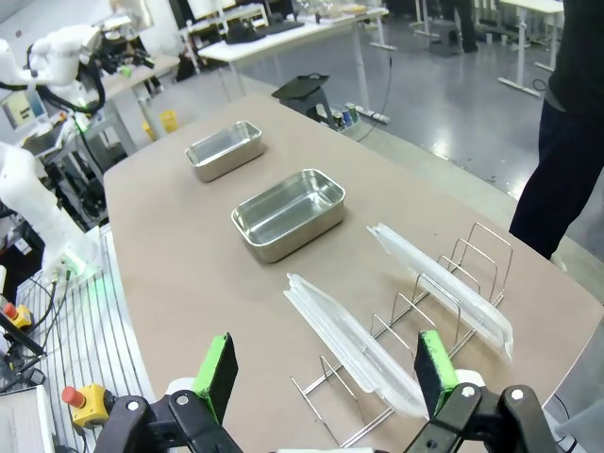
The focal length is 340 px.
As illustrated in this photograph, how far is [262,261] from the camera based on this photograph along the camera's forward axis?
22.68 inches

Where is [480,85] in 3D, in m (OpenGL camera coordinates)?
(1.715, 1.432, -2.752)

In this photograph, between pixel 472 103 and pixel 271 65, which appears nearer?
pixel 472 103

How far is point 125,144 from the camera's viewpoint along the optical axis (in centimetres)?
230.1

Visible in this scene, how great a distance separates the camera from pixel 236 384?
16.89 inches

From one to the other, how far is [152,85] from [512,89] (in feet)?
15.174

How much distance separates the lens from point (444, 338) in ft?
1.333

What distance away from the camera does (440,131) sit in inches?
91.80

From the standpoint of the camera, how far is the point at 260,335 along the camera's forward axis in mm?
477

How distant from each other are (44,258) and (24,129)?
2.493 metres

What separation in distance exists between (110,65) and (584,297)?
1197 mm

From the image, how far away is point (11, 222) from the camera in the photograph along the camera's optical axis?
1.778 metres

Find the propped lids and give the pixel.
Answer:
(349, 344)

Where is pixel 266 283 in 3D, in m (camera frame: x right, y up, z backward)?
(-0.057, -0.078, -0.540)

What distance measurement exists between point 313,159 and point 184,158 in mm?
392

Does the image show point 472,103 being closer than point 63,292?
No

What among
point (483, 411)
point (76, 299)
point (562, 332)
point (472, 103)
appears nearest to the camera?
point (483, 411)

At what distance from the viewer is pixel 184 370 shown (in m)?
0.458
